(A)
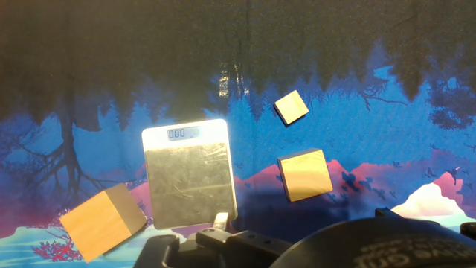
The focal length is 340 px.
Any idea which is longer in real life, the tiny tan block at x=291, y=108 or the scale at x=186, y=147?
the scale

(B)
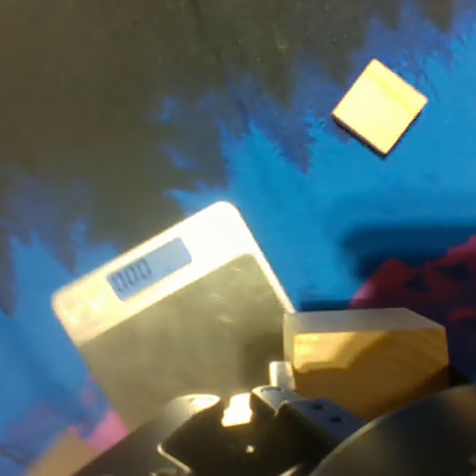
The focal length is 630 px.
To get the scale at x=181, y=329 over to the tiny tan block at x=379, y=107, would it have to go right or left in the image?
right

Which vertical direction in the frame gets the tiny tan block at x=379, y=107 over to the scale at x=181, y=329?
down

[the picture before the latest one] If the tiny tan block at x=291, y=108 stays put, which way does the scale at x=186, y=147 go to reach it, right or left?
right

